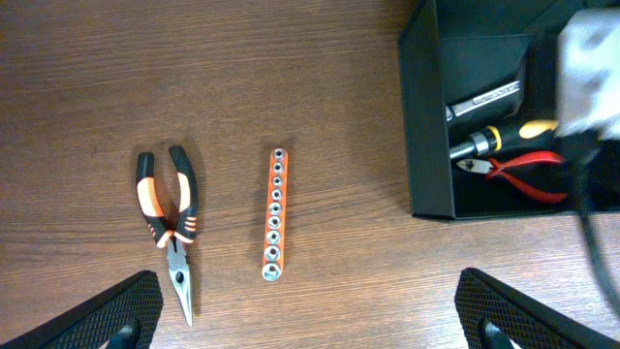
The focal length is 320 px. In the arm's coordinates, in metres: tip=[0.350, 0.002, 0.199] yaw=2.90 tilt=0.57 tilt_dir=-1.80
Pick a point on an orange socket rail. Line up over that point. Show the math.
Orange socket rail: at (278, 159)
Spot straight below the gripper: (311, 235)
Error right in the image ~ -0.032 m
Error up in the image ~ 0.071 m
Image right, in the arm's axes = (cos(yaw), sin(yaw)) = (cos(2.90), sin(2.90)) = (-0.971, 0.239)
Image up, in the arm's axes = (-sin(yaw), cos(yaw)) = (-0.239, -0.971)
Move = error right * image right + error up * image up = -0.032 * (-0.971, 0.239) + 0.071 * (-0.239, -0.971) = (0.014, -0.077) m
Target = tip + move = (0.350, 0.002) + (0.014, -0.077) = (0.364, -0.075) m
Length of the move = sqrt(0.014**2 + (-0.077)**2) = 0.078 m
Lined up to begin with (within 0.02 m)? 0.078 >= 0.02, so no
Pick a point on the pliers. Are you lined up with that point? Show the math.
Pliers: at (169, 237)
Spot straight below the gripper: (311, 235)
Error right in the image ~ -0.130 m
Error up in the image ~ -0.001 m
Image right, in the arm's axes = (cos(yaw), sin(yaw)) = (cos(2.90), sin(2.90)) = (-0.971, 0.239)
Image up, in the arm's axes = (-sin(yaw), cos(yaw)) = (-0.239, -0.971)
Move = error right * image right + error up * image up = -0.130 * (-0.971, 0.239) + (-0.001) * (-0.239, -0.971) = (0.126, -0.030) m
Target = tip + move = (0.350, 0.002) + (0.126, -0.030) = (0.476, -0.028) m
Length of the move = sqrt(0.126**2 + (-0.030)**2) = 0.130 m
Lined up (within 0.02 m)? 0.130 >= 0.02, so no
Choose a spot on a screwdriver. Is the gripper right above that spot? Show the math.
Screwdriver: at (517, 134)
Spot straight below the gripper: (311, 235)
Error right in the image ~ 0.189 m
Error up in the image ~ 0.095 m
Image right, in the arm's axes = (cos(yaw), sin(yaw)) = (cos(2.90), sin(2.90)) = (-0.971, 0.239)
Image up, in the arm's axes = (-sin(yaw), cos(yaw)) = (-0.239, -0.971)
Move = error right * image right + error up * image up = 0.189 * (-0.971, 0.239) + 0.095 * (-0.239, -0.971) = (-0.206, -0.047) m
Target = tip + move = (0.350, 0.002) + (-0.206, -0.047) = (0.144, -0.045) m
Length of the move = sqrt((-0.206)**2 + (-0.047)**2) = 0.211 m
Lined up (within 0.02 m)? 0.211 >= 0.02, so no
